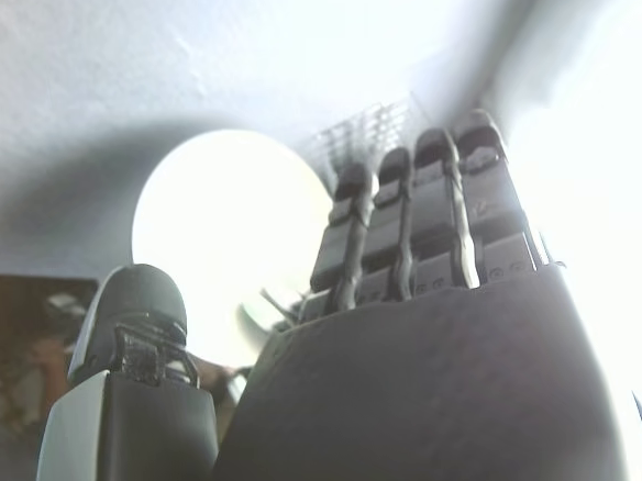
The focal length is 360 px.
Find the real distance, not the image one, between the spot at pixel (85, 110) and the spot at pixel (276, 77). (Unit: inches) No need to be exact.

around 5 in

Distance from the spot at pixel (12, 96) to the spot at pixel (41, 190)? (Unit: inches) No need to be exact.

around 4 in

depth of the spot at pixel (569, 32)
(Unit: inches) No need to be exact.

around 14 in

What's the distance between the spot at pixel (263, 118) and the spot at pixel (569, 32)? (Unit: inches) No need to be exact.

around 13 in

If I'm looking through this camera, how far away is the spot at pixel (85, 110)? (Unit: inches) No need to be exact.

around 9 in

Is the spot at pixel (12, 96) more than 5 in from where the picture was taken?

yes

